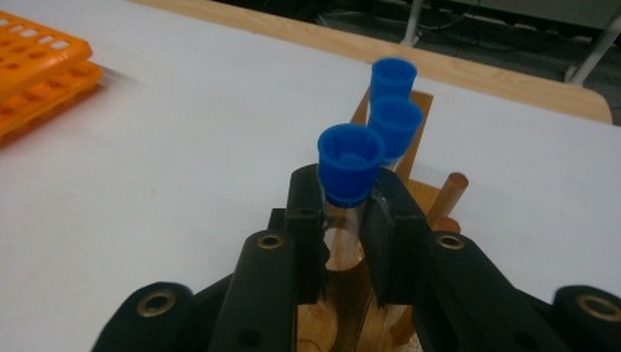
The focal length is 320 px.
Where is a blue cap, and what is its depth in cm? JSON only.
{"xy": [396, 119], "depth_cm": 8.2}
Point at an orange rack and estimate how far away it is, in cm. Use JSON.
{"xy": [49, 74], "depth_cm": 26.7}
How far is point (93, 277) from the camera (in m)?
0.192
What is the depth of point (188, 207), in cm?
22.6
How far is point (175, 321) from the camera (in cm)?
5.3
